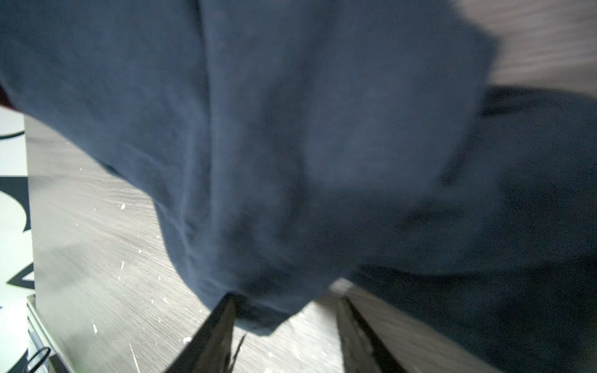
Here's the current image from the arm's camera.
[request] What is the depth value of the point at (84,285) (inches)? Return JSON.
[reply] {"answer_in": 11.4}
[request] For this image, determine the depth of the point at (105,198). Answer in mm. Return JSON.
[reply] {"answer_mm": 231}
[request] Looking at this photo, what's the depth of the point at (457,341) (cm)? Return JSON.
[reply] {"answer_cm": 7.2}
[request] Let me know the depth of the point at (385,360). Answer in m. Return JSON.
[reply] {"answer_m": 0.061}
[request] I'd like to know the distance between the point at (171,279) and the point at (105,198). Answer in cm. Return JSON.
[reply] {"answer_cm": 13.8}
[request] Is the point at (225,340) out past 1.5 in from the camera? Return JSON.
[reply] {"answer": true}
